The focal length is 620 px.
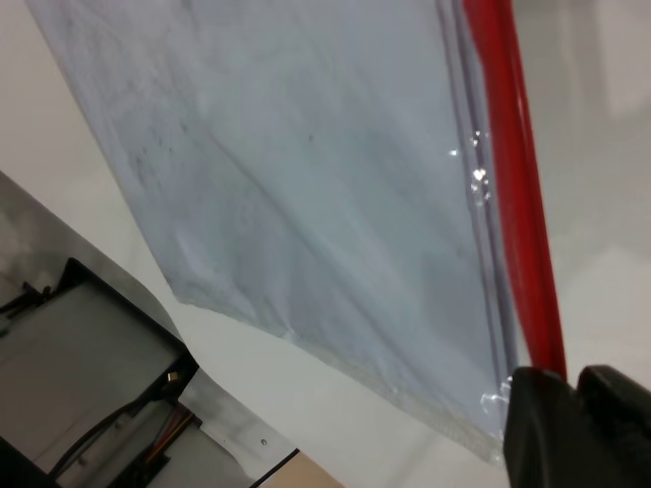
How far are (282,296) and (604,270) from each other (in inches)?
5.33

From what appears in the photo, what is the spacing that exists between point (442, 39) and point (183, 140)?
0.118 m

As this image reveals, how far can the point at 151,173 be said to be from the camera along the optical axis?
0.284 meters

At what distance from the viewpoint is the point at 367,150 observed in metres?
0.238

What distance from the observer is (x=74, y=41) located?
26.9 centimetres

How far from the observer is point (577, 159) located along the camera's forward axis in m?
0.211

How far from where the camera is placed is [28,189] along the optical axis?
1.053 feet

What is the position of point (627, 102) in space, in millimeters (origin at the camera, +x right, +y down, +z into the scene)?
(97, -47, 198)

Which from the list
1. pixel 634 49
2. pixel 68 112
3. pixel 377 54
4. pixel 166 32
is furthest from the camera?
pixel 68 112

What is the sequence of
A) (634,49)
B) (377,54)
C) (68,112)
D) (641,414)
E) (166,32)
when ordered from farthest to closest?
1. (68,112)
2. (166,32)
3. (377,54)
4. (634,49)
5. (641,414)

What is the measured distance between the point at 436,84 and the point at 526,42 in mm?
32

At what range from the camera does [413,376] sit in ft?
0.904

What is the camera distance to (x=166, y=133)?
0.270 meters

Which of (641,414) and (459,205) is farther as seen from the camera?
(459,205)

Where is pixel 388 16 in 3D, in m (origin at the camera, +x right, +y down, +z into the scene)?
(0.023, -0.079, 0.211)

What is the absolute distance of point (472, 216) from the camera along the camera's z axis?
0.234 m

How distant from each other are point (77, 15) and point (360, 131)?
13.1cm

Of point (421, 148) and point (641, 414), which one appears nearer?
point (641, 414)

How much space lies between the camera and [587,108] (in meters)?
0.203

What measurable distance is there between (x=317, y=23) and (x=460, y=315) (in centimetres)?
12.6

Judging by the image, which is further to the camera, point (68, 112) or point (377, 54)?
point (68, 112)

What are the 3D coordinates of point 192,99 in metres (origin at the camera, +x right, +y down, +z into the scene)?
(-0.052, -0.062, 0.255)

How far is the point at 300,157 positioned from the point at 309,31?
4.8 cm
